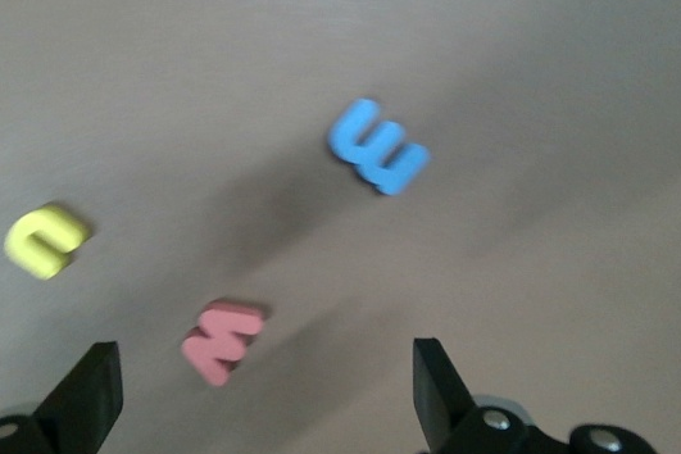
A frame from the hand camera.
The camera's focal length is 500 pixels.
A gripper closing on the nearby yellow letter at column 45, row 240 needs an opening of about 2.5 cm.
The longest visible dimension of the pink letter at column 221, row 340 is 3.5 cm.
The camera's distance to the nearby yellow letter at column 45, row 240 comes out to 19.9 cm.
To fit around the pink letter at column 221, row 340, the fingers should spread 2.5 cm.
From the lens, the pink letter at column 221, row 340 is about 20.9 cm away.
